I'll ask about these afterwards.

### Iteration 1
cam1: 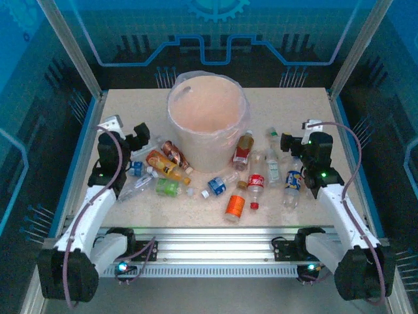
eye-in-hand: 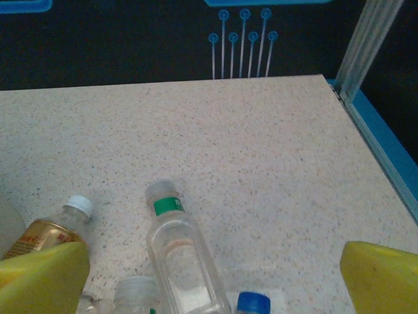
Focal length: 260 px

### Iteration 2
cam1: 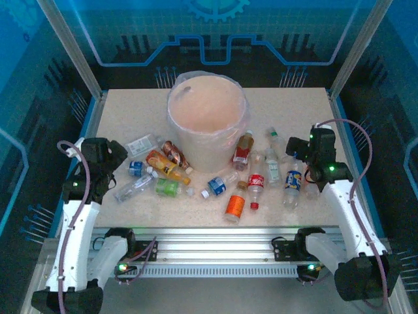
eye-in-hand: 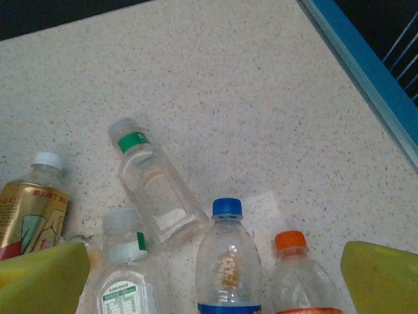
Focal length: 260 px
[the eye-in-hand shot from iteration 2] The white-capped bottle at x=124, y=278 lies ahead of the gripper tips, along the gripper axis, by 86 mm.
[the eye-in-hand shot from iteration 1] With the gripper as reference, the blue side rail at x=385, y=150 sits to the right.
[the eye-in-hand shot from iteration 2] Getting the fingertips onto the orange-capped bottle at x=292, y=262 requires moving 75 mm to the right, 118 mm down and 103 mm forward.
